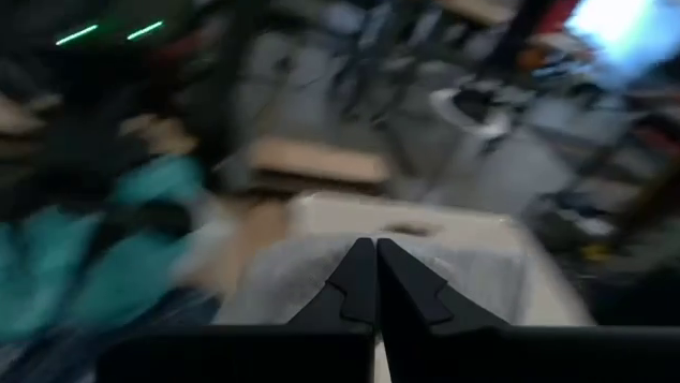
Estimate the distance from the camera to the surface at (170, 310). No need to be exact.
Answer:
392 mm
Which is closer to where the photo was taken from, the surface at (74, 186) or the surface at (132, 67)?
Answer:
the surface at (74, 186)
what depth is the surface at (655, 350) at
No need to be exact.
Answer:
34 mm
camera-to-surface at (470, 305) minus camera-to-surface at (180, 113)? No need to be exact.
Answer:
-436 mm
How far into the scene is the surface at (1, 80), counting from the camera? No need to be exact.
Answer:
227 mm
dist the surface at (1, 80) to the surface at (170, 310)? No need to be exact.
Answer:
267 mm
